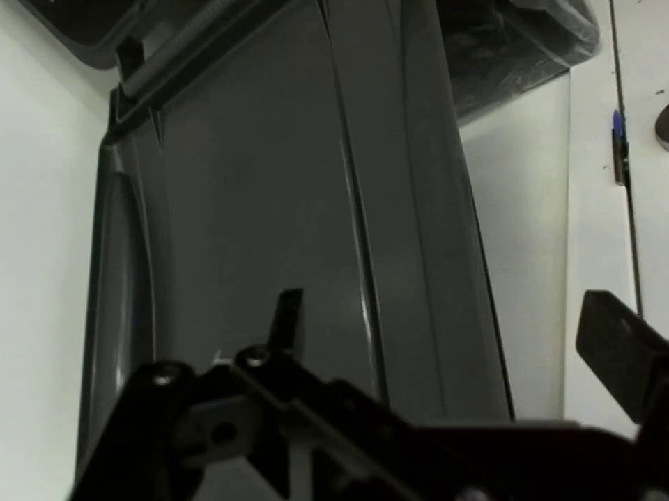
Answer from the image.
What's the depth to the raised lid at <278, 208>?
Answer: Roughly 43.6 centimeters from the viewpoint.
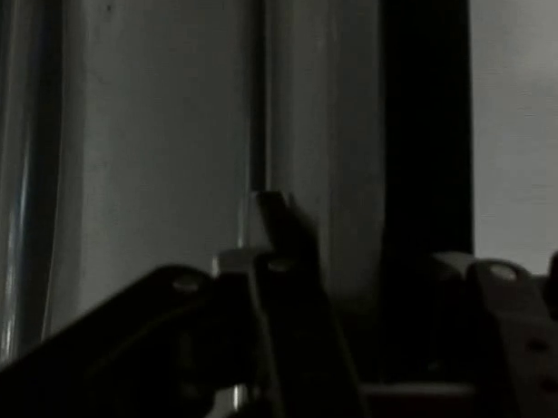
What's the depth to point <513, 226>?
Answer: Roughly 39.8 centimeters from the viewpoint.
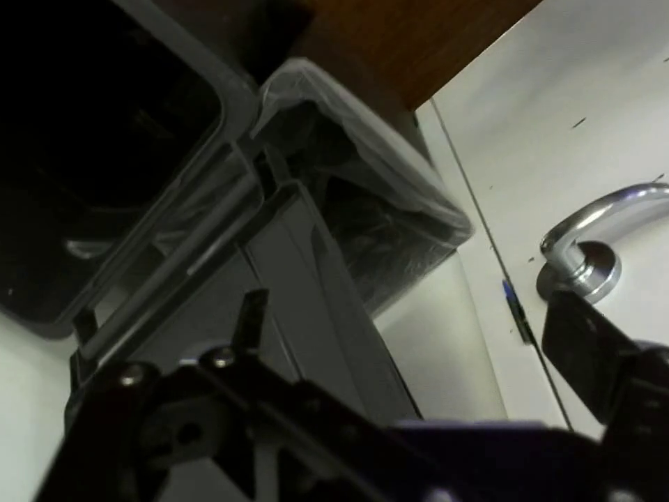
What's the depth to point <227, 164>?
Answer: Roughly 55.5 centimeters from the viewpoint.
